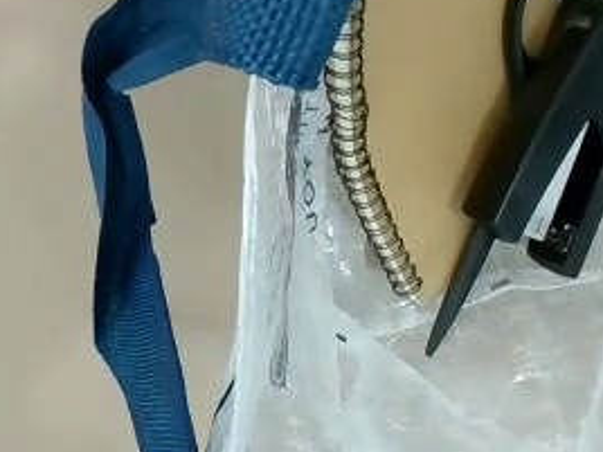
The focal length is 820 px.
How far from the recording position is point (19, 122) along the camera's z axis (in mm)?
335

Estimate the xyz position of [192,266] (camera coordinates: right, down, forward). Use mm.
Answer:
(-48, 18, 361)

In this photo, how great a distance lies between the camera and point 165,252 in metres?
0.36

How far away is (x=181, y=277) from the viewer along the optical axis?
0.36m

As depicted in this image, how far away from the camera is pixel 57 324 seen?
0.35 meters

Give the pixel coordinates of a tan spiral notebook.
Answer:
(475,10)

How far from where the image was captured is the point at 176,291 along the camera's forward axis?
36.2 centimetres

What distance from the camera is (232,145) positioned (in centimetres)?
35.4

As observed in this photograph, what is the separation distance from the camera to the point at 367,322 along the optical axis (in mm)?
356

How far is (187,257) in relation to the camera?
1.180 feet

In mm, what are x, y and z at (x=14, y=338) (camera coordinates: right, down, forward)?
(-130, 51, 353)
